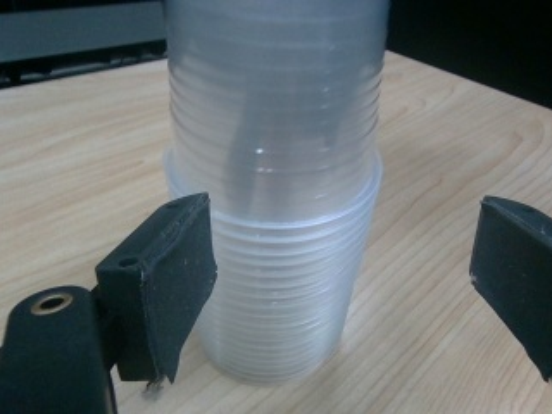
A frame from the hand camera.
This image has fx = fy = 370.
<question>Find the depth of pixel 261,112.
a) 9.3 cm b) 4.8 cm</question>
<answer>a</answer>
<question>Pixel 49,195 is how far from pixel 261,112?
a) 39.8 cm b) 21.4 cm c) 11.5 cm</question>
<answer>b</answer>
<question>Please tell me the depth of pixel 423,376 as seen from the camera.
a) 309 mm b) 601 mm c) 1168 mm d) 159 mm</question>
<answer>d</answer>
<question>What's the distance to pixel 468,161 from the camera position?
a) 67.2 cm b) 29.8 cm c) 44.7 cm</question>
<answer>b</answer>
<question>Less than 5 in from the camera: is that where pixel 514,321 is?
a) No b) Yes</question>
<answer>b</answer>
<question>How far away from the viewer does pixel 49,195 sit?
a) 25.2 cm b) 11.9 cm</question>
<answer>a</answer>
